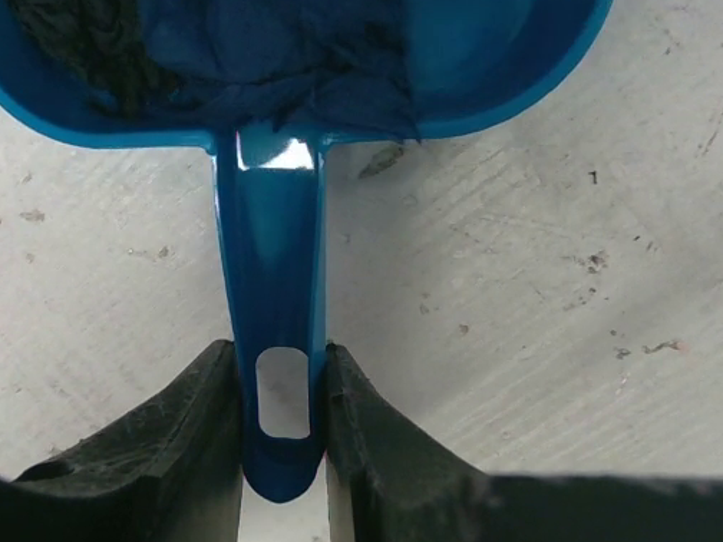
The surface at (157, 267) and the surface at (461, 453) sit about 93 mm from each other.
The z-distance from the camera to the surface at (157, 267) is 148 mm.
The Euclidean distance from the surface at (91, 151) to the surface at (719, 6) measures 134 mm.
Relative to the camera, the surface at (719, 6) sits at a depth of 128 mm.
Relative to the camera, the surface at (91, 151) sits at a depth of 137 mm.
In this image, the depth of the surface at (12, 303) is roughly 151 mm.
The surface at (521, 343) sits 156 mm from the camera.
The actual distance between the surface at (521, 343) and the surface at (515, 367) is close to 7 mm.
